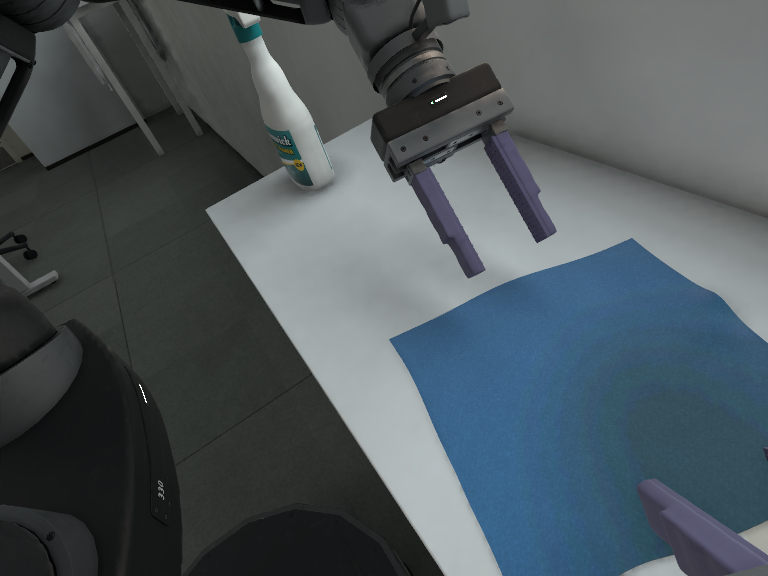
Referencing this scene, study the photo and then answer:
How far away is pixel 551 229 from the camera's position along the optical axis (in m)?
0.400

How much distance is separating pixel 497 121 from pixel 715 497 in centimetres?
30.9

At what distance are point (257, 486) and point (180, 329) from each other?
938 millimetres

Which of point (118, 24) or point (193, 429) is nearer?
point (193, 429)

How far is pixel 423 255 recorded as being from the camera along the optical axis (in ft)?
1.735

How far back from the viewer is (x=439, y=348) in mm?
426

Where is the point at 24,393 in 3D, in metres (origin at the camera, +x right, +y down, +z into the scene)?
(-0.362, 0.106, 0.483)

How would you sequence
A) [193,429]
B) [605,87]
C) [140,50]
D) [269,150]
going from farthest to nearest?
[140,50] > [269,150] > [193,429] > [605,87]

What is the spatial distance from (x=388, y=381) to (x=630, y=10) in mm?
394

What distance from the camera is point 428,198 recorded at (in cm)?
39.6

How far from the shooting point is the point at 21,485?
1.419 ft

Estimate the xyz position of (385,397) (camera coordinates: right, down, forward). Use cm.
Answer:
(0.1, 9.3, 40.6)

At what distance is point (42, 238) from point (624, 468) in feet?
12.960

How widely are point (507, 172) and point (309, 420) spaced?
4.228 feet

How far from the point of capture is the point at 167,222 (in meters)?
2.917

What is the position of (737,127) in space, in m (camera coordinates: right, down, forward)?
(0.299, -0.136, 0.406)

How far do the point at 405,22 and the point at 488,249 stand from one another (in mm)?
229

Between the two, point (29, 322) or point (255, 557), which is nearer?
point (29, 322)

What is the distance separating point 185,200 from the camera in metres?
3.077

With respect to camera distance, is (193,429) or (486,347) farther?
(193,429)

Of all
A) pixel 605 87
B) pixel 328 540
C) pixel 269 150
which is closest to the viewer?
pixel 605 87

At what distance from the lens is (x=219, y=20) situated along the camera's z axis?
171.8cm

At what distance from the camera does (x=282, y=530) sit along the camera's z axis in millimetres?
1032
